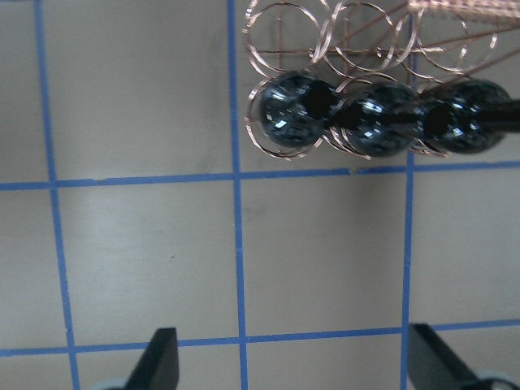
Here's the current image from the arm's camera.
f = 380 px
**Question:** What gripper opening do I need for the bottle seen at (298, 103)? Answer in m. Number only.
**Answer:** 0.067

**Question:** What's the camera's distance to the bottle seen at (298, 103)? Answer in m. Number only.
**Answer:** 0.324

